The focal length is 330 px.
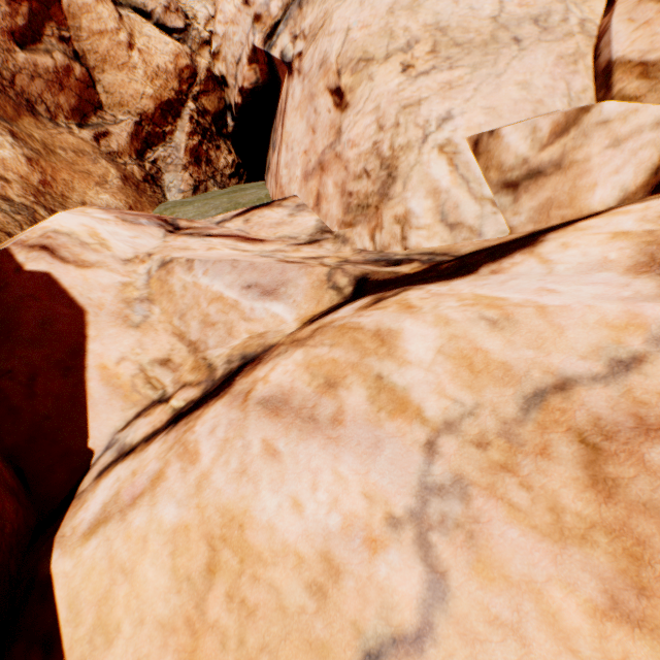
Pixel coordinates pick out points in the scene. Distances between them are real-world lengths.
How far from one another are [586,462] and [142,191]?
15.8 meters

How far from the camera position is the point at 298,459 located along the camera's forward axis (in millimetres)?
2723

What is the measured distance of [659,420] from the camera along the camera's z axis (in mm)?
1967

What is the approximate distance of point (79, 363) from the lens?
4.89 meters

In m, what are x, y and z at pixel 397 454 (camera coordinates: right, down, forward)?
(0.51, 0.94, 2.50)

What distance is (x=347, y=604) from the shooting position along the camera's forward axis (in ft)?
6.76

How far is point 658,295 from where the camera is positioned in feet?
7.73

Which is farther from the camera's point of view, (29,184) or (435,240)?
(29,184)

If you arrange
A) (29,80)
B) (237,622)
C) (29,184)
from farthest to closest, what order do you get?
1. (29,80)
2. (29,184)
3. (237,622)

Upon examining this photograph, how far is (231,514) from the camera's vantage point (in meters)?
2.63

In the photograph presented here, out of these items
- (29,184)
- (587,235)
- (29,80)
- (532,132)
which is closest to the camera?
(587,235)

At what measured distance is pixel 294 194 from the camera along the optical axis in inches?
371

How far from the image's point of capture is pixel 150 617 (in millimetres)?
2371

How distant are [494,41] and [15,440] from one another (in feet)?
32.7

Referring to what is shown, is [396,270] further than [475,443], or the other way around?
[396,270]

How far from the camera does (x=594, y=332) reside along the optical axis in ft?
7.73

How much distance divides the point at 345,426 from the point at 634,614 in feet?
6.19

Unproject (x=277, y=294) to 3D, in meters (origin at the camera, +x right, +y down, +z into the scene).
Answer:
(-0.82, -0.56, 5.20)

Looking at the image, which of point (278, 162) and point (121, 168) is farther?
point (121, 168)

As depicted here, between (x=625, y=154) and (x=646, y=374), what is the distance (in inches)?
132

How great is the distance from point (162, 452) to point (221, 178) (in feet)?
53.3

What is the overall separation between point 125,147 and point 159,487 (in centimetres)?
1428

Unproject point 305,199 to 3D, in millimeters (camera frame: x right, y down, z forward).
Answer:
(-641, -3453, 8734)
